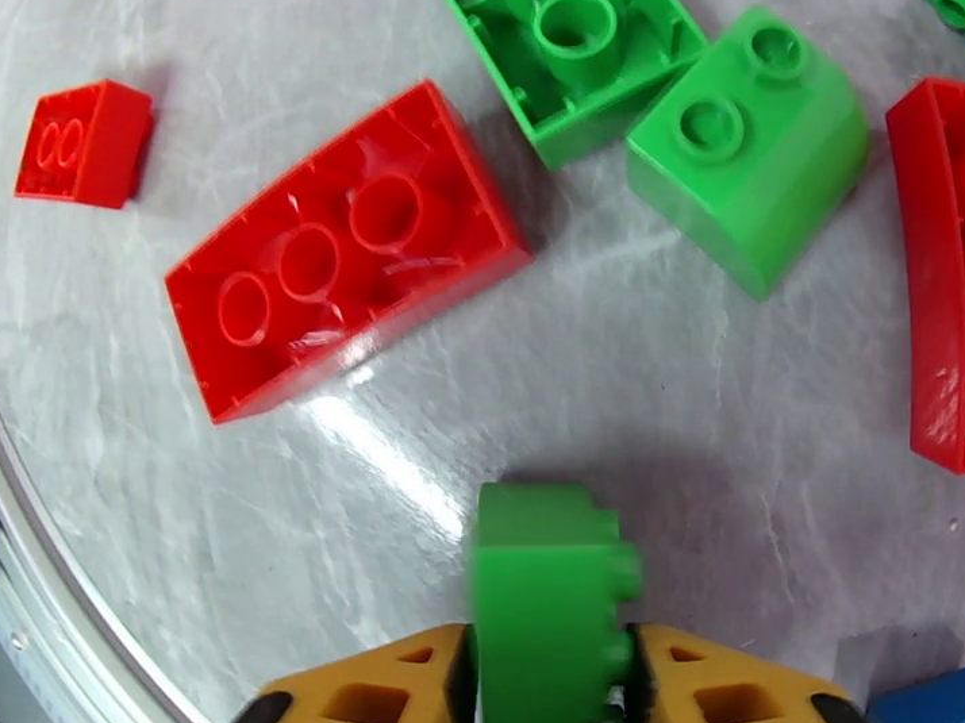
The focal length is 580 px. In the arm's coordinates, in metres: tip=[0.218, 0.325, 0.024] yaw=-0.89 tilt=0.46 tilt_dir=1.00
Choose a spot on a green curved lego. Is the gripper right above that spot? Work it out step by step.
Green curved lego: at (552, 566)
Going straight down, the gripper lands at: (558, 646)
Error right in the picture ≈ 0.002 m
Error up in the picture ≈ 0.023 m
Picture right, in the arm's axes = (cos(yaw), sin(yaw)) = (cos(-0.89), sin(-0.89)) = (0.629, -0.777)
Picture up, in the arm's axes = (-sin(yaw), cos(yaw)) = (0.777, 0.629)
Move = error right * picture right + error up * picture up = 0.002 * (0.629, -0.777) + 0.023 * (0.777, 0.629) = (0.019, 0.013) m
Target = tip + move = (0.218, 0.325) + (0.019, 0.013) = (0.237, 0.338) m
Distance to move = sqrt(0.019^2 + 0.013^2) = 0.023 m
Lined up (within 0.02 m)? 0.023 >= 0.02, so no
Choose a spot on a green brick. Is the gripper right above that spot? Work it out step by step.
Green brick: at (746, 156)
Going straight down, the gripper lands at: (558, 646)
Error right in the picture ≈ 0.028 m
Error up in the picture ≈ 0.075 m
Picture right, in the arm's axes = (cos(yaw), sin(yaw)) = (cos(-0.89), sin(-0.89)) = (0.629, -0.777)
Picture up, in the arm's axes = (-sin(yaw), cos(yaw)) = (0.777, 0.629)
Move = error right * picture right + error up * picture up = 0.028 * (0.629, -0.777) + 0.075 * (0.777, 0.629) = (0.076, 0.025) m
Target = tip + move = (0.218, 0.325) + (0.076, 0.025) = (0.294, 0.350) m
Distance to move = sqrt(0.076^2 + 0.025^2) = 0.080 m
Lined up (within 0.02 m)? 0.080 >= 0.02, so no
